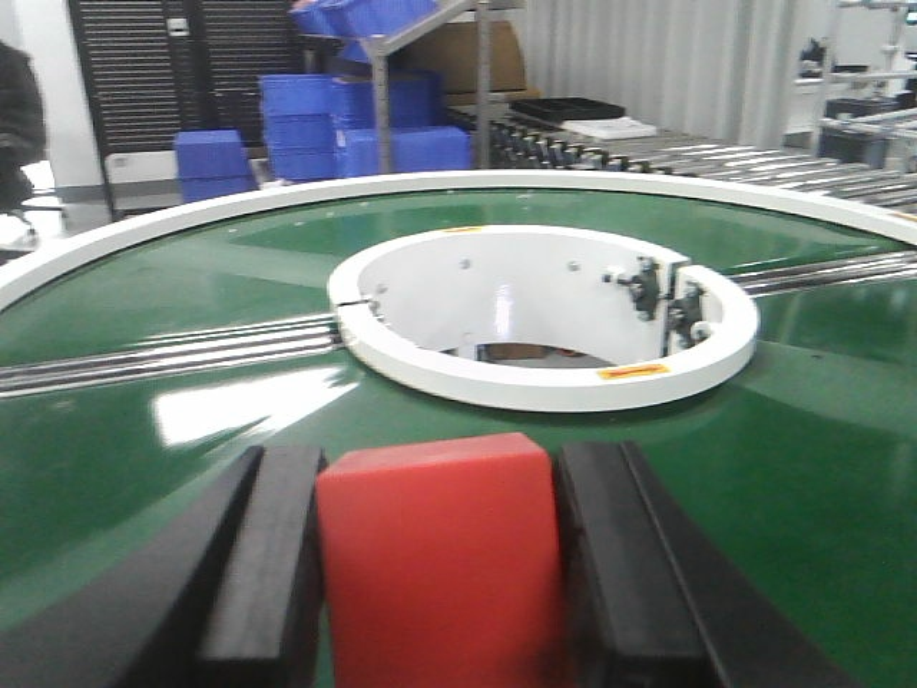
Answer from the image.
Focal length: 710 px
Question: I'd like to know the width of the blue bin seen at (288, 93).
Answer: About 0.18 metres

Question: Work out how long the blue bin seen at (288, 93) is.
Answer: About 0.32 metres

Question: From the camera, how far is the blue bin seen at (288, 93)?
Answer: About 3.51 metres

